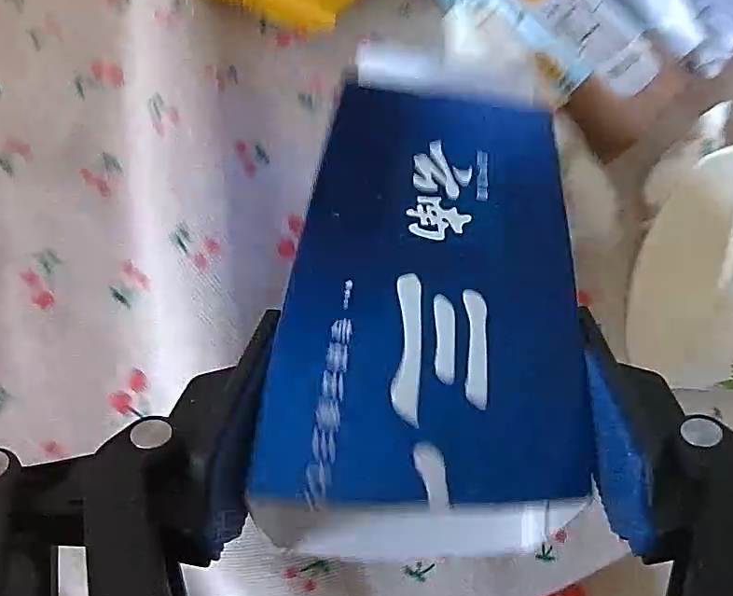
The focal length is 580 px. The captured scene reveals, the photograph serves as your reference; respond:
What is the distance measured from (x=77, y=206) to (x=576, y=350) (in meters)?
0.15

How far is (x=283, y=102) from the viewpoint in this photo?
183 mm

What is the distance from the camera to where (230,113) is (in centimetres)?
17.5

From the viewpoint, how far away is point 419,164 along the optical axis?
0.399ft

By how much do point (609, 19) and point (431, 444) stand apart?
18.7cm

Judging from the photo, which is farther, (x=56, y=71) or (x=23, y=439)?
(x=56, y=71)

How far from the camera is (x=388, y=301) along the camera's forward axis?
10.4 cm

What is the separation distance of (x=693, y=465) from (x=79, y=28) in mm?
226

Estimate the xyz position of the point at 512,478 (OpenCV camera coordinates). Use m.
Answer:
(0.022, 0.030, 0.087)

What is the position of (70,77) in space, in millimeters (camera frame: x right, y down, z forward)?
(-109, -72, 176)

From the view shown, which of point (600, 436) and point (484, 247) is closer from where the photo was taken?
point (600, 436)

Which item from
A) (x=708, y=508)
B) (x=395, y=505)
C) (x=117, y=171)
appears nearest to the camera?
(x=708, y=508)

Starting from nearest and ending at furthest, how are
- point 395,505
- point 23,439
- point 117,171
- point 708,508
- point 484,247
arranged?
point 708,508 < point 395,505 < point 484,247 < point 23,439 < point 117,171

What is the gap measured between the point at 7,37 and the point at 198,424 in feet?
0.59

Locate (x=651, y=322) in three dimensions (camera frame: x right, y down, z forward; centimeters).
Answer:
(9.9, 1.2, 18.6)

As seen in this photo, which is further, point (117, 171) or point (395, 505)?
point (117, 171)

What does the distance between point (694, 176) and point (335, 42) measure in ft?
0.45

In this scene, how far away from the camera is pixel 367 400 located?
0.305ft

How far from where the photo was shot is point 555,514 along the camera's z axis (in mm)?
88

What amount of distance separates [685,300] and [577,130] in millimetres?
74

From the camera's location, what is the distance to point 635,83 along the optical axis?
0.607 feet

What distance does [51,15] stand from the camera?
17.8 centimetres

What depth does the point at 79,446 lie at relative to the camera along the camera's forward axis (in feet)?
0.50
